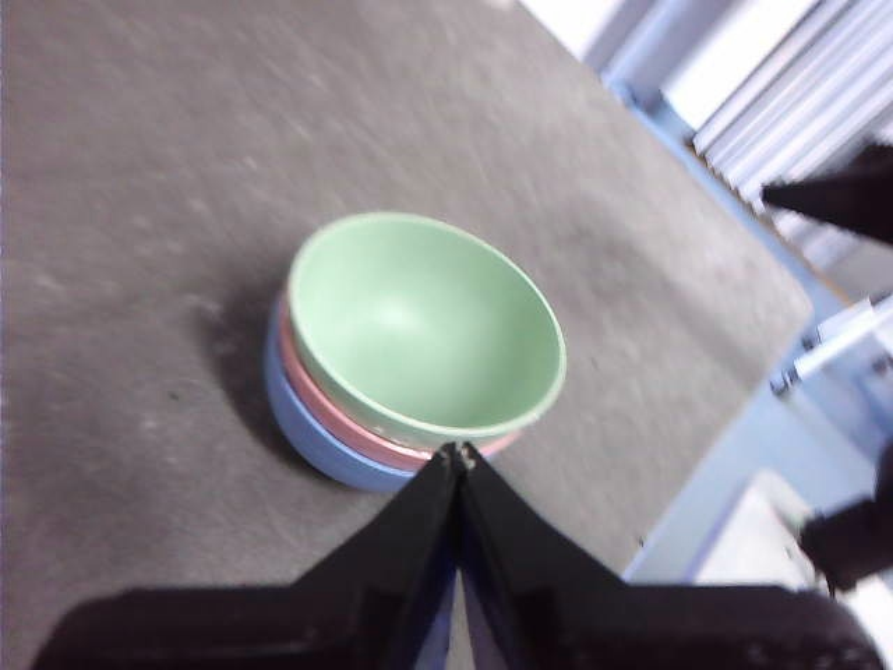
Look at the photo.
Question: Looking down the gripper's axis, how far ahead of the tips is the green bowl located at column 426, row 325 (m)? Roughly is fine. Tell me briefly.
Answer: 0.27 m in the pointing direction.

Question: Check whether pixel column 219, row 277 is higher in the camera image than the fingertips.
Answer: Yes.

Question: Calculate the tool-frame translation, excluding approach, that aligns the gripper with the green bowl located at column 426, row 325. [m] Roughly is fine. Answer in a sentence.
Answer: Shift 0.02 m left and 0.07 m down.

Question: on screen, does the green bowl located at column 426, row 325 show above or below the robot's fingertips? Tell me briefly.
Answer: In the image, the green bowl located at column 426, row 325 is above the robot's fingertips.

